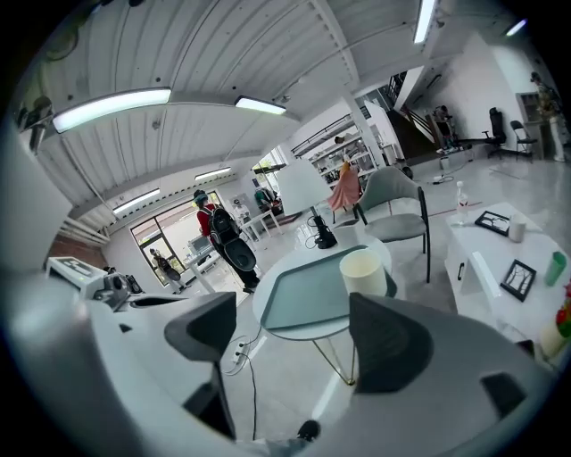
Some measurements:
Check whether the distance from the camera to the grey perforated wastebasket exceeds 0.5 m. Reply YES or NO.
Not in the image
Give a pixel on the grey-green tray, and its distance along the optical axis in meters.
(x=303, y=299), 0.34 m
